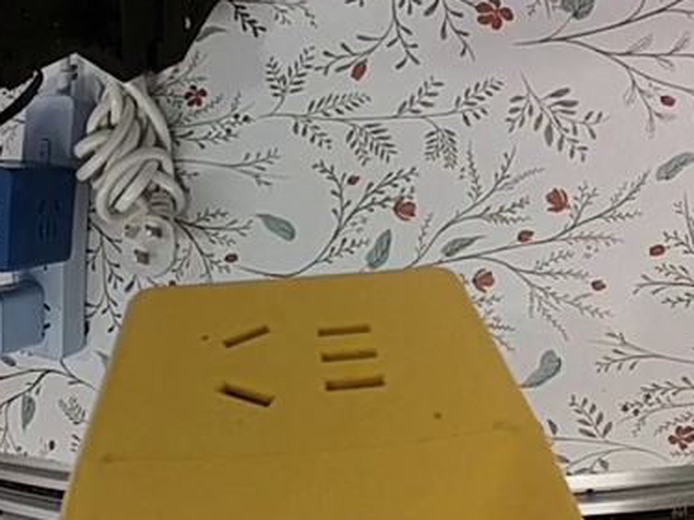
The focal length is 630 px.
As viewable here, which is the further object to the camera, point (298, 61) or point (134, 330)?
point (298, 61)

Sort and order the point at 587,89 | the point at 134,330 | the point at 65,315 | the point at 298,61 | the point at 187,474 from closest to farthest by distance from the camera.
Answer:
the point at 187,474
the point at 134,330
the point at 587,89
the point at 298,61
the point at 65,315

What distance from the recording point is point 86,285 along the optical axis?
0.40 metres

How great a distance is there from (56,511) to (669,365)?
0.44 metres

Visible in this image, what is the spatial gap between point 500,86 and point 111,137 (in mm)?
217

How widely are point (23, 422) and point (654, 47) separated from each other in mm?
494

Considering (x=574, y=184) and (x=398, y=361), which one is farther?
(x=574, y=184)

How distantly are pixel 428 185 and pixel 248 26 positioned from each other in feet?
0.46

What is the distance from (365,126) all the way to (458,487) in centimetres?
29.0

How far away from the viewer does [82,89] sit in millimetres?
386

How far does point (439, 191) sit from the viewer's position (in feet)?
1.09

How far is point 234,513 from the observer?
0.202 ft

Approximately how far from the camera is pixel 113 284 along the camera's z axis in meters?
0.39

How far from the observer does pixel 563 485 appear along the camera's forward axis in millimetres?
65

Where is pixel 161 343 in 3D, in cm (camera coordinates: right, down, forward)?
(-2.6, 1.2, 8.6)

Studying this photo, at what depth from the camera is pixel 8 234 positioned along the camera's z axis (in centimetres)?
31.0

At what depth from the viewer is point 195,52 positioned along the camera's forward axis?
361 mm

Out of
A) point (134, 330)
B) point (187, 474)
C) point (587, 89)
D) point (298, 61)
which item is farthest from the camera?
point (298, 61)

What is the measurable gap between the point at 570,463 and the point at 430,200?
16.6 cm

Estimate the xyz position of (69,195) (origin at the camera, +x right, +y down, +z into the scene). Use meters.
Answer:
(-0.168, -0.039, 0.356)

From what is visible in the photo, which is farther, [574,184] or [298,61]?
[298,61]

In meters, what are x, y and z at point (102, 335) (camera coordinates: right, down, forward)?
(-0.163, 0.052, 0.401)

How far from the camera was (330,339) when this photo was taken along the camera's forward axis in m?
0.09
